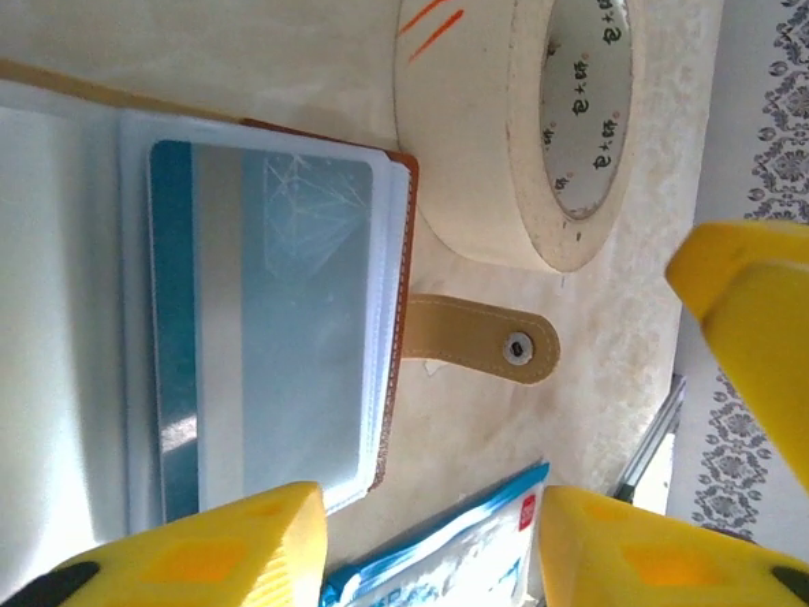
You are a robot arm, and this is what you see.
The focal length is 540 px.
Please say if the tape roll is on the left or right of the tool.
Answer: right
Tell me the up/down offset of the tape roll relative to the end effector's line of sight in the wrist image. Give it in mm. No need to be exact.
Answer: up by 60 mm
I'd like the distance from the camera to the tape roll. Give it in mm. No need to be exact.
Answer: 136 mm
